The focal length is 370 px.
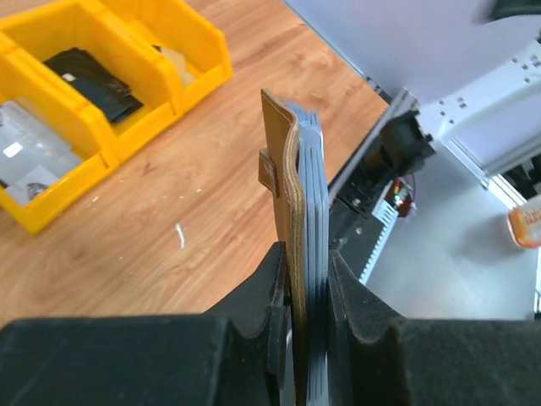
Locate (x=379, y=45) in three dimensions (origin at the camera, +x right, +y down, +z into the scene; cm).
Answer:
(25.1, -36.4, 81.9)

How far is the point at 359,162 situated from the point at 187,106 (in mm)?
322

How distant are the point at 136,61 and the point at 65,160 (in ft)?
0.499

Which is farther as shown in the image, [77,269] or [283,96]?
[283,96]

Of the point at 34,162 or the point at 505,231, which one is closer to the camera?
the point at 34,162

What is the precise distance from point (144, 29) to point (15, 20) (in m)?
0.201

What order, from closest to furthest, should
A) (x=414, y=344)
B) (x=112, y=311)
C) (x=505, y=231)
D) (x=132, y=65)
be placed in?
(x=414, y=344), (x=112, y=311), (x=132, y=65), (x=505, y=231)

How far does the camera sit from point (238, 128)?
59.3 centimetres

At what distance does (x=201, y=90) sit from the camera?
546mm

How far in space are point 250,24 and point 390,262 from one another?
520 millimetres

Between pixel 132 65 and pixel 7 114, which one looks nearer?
pixel 7 114

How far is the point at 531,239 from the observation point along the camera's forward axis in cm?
74.2

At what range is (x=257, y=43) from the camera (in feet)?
2.289

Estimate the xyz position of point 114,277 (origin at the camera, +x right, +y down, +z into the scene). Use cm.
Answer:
(-17.3, 8.4, 42.8)

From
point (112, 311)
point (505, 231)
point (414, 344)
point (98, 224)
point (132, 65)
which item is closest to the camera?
point (414, 344)

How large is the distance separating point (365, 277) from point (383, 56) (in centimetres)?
54.5

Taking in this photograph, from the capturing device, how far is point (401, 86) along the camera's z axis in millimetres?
853

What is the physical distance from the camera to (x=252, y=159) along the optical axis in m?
0.577

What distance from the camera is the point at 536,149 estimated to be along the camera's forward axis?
0.735 meters

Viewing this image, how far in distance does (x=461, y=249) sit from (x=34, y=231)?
0.695 meters

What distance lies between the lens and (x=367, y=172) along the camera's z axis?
2.120ft

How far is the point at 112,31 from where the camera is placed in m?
0.477

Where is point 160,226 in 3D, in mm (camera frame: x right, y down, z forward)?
(-136, 29, 475)
